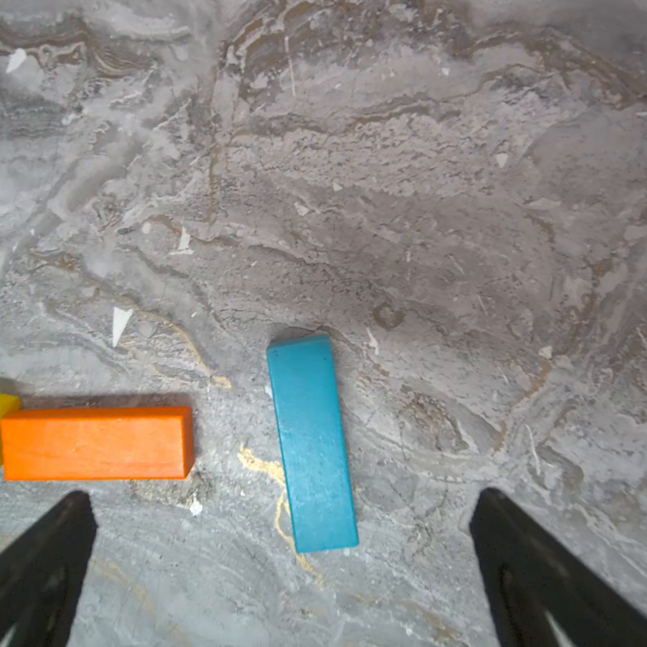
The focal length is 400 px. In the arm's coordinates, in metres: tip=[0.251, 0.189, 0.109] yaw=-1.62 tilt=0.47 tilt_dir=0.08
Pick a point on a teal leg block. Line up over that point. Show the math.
Teal leg block: at (315, 444)
Spot straight below the gripper: (301, 408)
Offset right in the image ≈ 0.007 m
Offset up in the image ≈ -0.016 m
Image right, in the arm's axes = (cos(yaw), sin(yaw)) = (cos(-1.62), sin(-1.62)) = (-0.049, -0.999)
Image up, in the arm's axes = (-sin(yaw), cos(yaw)) = (0.999, -0.049)
Move = offset right × image right + offset up × image up = 0.007 × (-0.049, -0.999) + (-0.016) × (0.999, -0.049) = (-0.016, -0.006) m
New position = tip + move = (0.251, 0.189) + (-0.016, -0.006) = (0.235, 0.183) m
Length of the move = √((-0.016)² + (-0.006)²) = 0.017 m
Lined up before the move (within 0.02 m)? 0.017 < 0.02, so yes
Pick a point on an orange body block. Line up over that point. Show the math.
Orange body block: at (96, 444)
Spot straight below the gripper: (301, 408)
Offset right in the image ≈ -0.096 m
Offset up in the image ≈ -0.019 m
Image right, in the arm's axes = (cos(yaw), sin(yaw)) = (cos(-1.62), sin(-1.62)) = (-0.049, -0.999)
Image up, in the arm's axes = (-sin(yaw), cos(yaw)) = (0.999, -0.049)
Move = offset right × image right + offset up × image up = -0.096 × (-0.049, -0.999) + (-0.019) × (0.999, -0.049) = (-0.014, 0.097) m
New position = tip + move = (0.251, 0.189) + (-0.014, 0.097) = (0.237, 0.286) m
Length of the move = √((-0.014)² + 0.097²) = 0.098 m
Lined up before the move (within 0.02 m)? 0.098 ≥ 0.02, so no
